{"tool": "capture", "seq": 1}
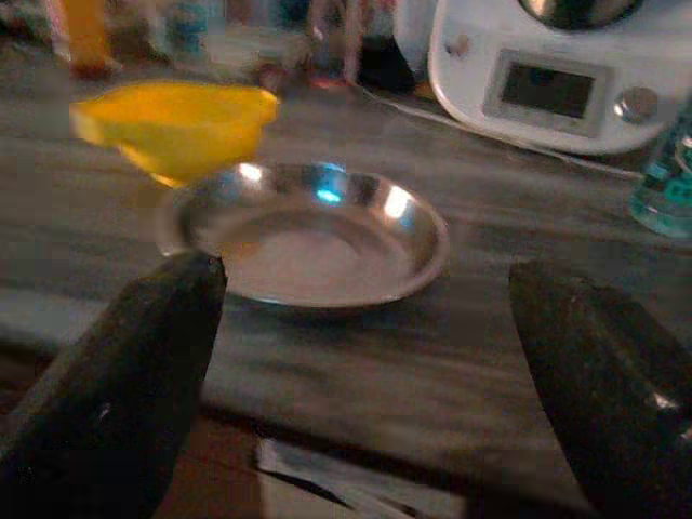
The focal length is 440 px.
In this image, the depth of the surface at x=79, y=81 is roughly 52.8 cm.
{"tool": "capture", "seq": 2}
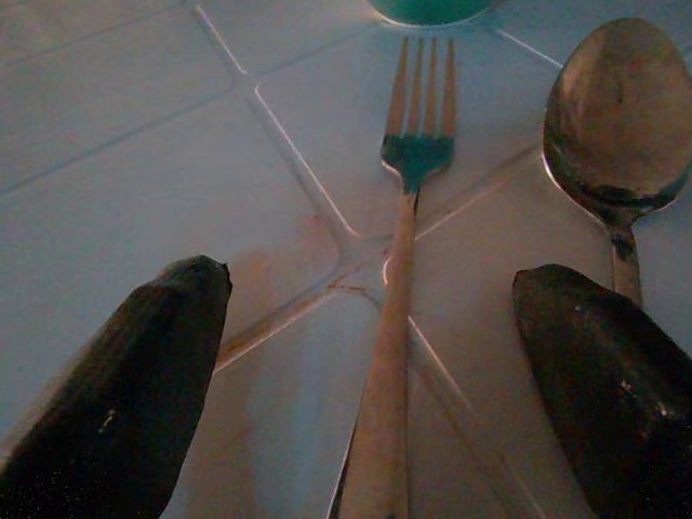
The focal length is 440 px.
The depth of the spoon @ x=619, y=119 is 11.1 cm.
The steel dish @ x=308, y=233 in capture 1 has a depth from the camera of 28.1 cm.
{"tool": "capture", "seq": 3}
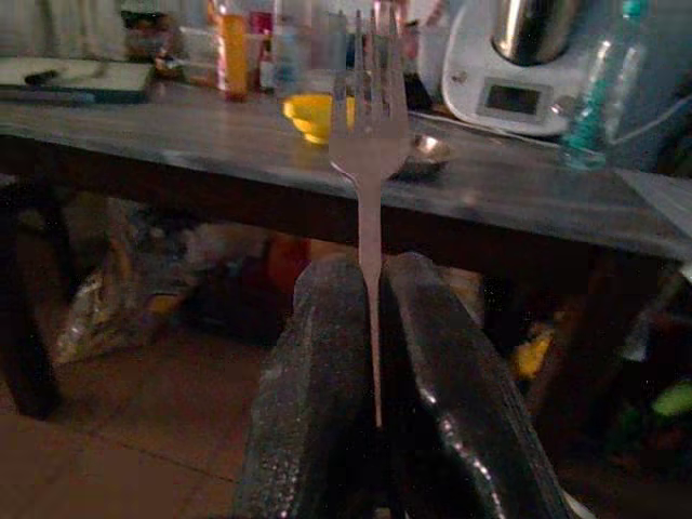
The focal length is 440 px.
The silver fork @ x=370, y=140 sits 12.6 cm from the camera.
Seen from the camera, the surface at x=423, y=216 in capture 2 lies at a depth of 12.0 cm.
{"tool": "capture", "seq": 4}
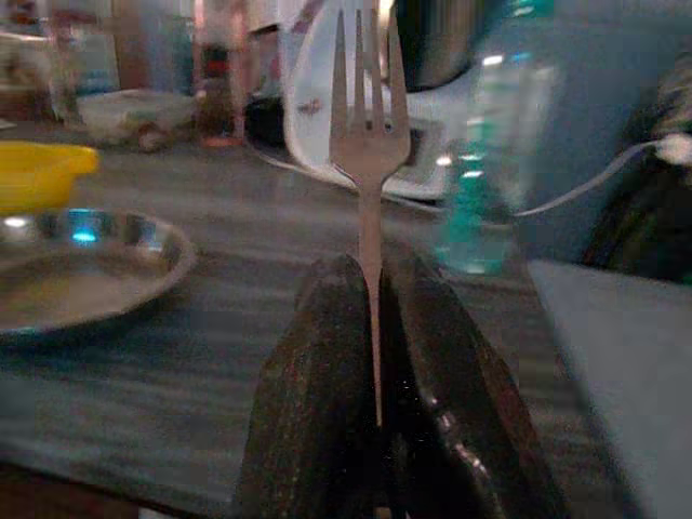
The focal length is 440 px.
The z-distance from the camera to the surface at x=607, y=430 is 23.4 cm.
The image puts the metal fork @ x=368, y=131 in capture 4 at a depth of 12.7 cm.
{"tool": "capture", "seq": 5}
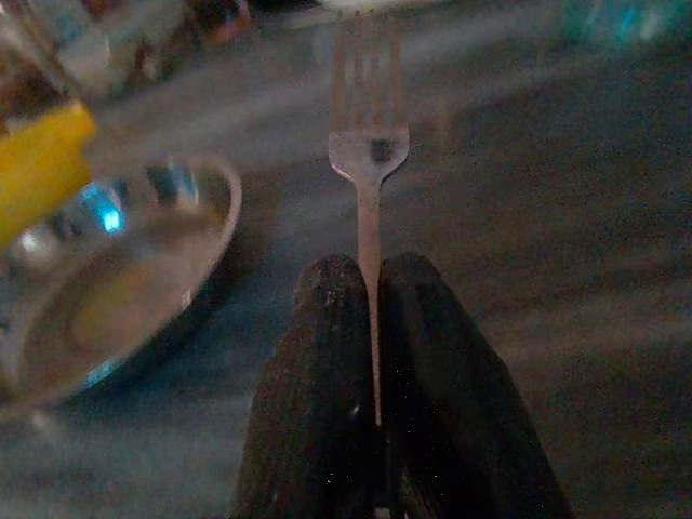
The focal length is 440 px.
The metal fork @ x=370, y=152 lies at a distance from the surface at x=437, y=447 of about 9.0 cm.
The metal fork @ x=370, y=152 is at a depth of 12.9 cm.
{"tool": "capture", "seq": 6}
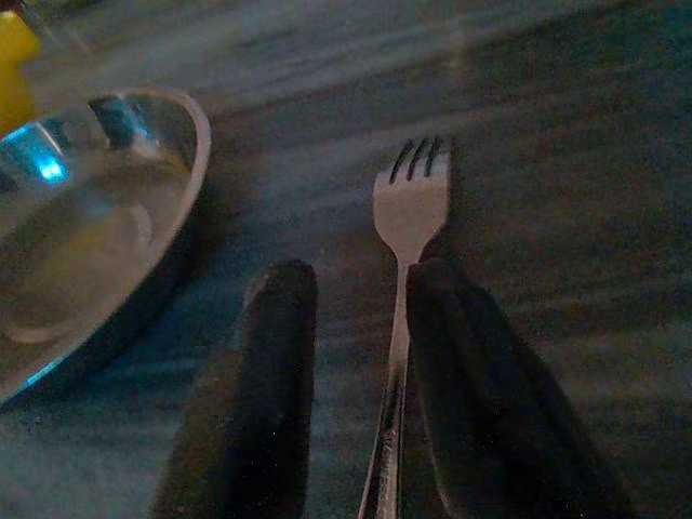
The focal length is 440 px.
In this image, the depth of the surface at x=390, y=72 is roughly 19.5 cm.
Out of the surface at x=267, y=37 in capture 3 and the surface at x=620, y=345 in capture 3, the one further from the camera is the surface at x=267, y=37 in capture 3.
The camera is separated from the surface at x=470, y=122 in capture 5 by 23.4 cm.
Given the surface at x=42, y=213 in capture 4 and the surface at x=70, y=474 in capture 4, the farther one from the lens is the surface at x=42, y=213 in capture 4.
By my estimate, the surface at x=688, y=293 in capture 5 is 13.0 cm from the camera.
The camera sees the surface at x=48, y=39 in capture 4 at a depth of 65.6 cm.
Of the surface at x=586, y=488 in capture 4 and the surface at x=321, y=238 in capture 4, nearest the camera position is the surface at x=586, y=488 in capture 4.
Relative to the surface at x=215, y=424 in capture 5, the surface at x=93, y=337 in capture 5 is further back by 5.4 cm.
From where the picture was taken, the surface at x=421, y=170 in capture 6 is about 14.8 cm away.
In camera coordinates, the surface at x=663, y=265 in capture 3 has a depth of 45.0 cm.
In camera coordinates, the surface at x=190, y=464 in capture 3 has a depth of 93.2 cm.
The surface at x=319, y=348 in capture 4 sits 6.3 cm from the camera.
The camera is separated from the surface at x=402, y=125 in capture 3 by 12.9 cm.
